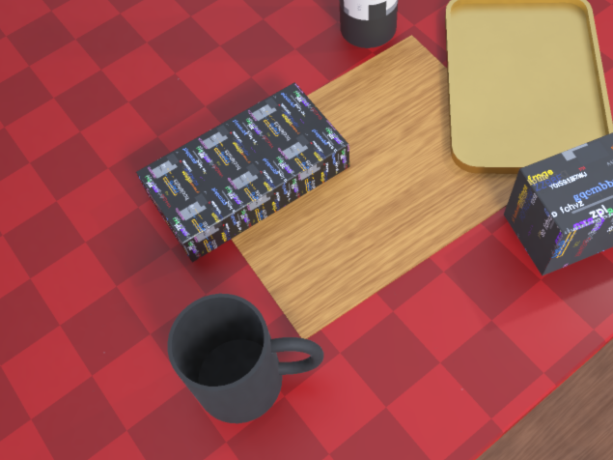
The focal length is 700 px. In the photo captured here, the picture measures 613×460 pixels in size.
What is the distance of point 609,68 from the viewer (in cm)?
70.2

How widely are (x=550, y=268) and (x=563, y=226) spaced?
6.5cm

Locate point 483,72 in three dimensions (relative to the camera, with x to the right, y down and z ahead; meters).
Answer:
(0.177, -0.157, 0.704)

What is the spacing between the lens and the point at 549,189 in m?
0.554

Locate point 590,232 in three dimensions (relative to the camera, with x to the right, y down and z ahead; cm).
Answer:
(22.3, 0.2, 55.4)

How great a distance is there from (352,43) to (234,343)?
34.5 cm

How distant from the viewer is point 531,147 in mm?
658

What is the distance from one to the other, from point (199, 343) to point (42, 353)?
14.8 cm

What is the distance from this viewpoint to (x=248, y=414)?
543mm

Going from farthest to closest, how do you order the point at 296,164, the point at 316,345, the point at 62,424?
the point at 296,164, the point at 62,424, the point at 316,345

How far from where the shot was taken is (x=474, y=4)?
2.458ft

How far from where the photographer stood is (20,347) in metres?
0.605

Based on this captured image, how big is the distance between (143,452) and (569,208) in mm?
383

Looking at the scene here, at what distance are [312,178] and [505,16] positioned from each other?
28.6 cm

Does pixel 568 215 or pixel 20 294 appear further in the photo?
pixel 20 294

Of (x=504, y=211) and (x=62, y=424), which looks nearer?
(x=62, y=424)

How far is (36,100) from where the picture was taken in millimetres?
737

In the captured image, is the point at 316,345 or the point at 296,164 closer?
the point at 316,345

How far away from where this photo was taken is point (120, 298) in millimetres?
620

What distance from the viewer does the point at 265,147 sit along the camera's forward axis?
637 millimetres

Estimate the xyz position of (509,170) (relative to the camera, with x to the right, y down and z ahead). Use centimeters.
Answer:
(18.6, -5.4, 64.5)

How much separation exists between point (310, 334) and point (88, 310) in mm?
197

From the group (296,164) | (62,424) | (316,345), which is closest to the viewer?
(316,345)
